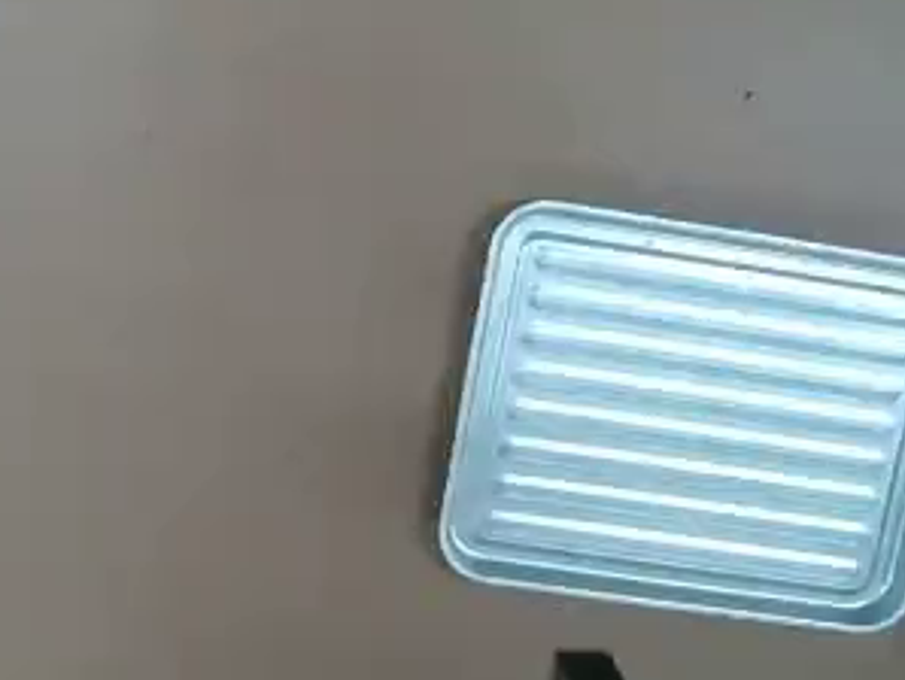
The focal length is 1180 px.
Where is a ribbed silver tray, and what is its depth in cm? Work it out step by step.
Location: (709, 414)
Endpoints: (679, 604), (741, 233)
Size in the image = sqrt((741 - 679)^2 + (604 - 233)^2) = 376 px
Physical size: about 19.7 cm
Distance from the camera = focal length * physical size / size in the image = 1180 * 19.7 / 376 = 61.8 cm
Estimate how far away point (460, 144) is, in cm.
58.9
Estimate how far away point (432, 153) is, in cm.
58.9
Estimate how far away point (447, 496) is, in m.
0.598
